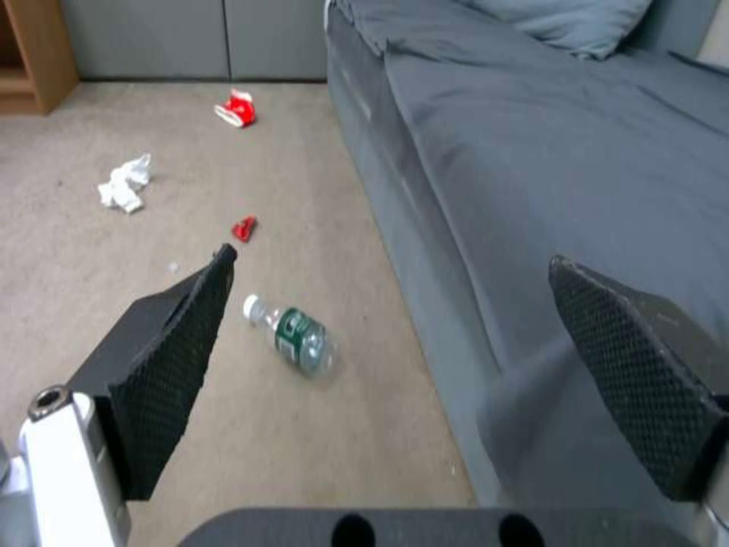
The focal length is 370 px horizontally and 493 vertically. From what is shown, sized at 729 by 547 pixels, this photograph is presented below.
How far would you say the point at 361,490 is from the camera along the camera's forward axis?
1.472 feet

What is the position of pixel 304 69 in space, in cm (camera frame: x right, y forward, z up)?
(-25.7, 154.8, 64.1)

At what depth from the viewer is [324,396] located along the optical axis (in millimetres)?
536

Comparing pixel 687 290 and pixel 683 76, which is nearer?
pixel 687 290

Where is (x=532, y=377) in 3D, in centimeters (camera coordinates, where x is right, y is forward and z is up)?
(12.2, 27.0, -5.7)

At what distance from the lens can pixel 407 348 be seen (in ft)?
2.004

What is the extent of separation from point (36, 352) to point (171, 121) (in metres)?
0.787

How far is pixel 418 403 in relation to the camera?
0.539 metres

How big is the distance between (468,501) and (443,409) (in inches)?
3.94

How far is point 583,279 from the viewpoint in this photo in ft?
0.342

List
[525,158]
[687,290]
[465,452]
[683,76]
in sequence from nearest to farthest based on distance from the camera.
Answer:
[687,290], [525,158], [465,452], [683,76]

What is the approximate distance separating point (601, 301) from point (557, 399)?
19.8 centimetres

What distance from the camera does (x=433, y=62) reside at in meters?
0.610

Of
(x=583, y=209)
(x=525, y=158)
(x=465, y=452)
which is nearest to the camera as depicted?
(x=583, y=209)

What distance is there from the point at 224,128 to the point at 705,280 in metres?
1.209

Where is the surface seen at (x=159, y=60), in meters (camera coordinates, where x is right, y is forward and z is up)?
(-0.790, 1.411, 0.614)

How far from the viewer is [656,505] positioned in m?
0.260

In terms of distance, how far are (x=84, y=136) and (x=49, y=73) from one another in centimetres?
28.5

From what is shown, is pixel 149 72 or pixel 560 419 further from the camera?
pixel 149 72

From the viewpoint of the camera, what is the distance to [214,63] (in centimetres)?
145.9

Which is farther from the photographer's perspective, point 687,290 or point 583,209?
point 583,209

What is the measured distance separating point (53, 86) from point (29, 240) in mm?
689

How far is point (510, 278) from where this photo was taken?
0.304m
